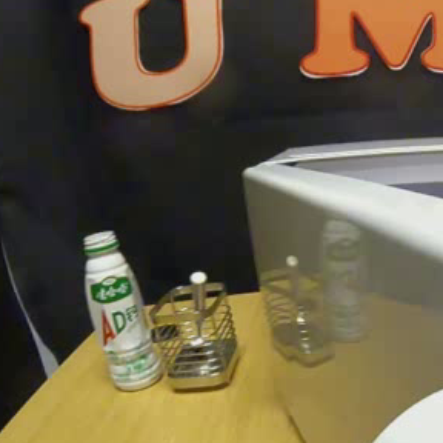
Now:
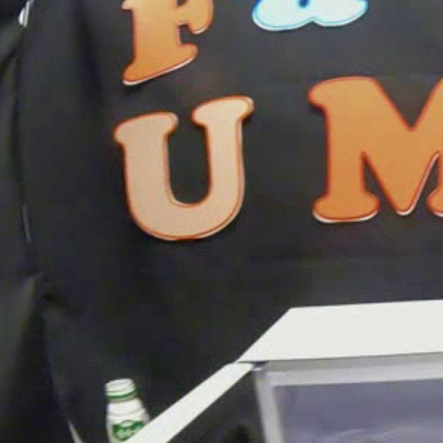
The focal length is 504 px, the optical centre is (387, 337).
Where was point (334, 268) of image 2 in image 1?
[318, 123]
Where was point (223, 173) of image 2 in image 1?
[201, 37]
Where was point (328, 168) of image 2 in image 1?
[316, 26]
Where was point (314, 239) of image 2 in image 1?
[295, 99]
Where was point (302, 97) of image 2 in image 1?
out of view
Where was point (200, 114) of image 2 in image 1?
out of view
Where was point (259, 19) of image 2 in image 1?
out of view
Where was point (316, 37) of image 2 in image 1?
out of view
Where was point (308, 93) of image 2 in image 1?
out of view
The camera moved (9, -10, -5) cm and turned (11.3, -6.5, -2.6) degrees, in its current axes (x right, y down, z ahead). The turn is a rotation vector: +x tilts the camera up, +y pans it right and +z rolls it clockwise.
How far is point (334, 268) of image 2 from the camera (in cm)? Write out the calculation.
Same point in image 1: (318, 123)
Lens distortion: too large to triangulate
Estimated depth ~ 89.1 cm
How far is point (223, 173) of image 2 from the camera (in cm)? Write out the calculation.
Same point in image 1: (201, 37)
Lens distortion: too large to triangulate
Estimated depth ~ 84.9 cm
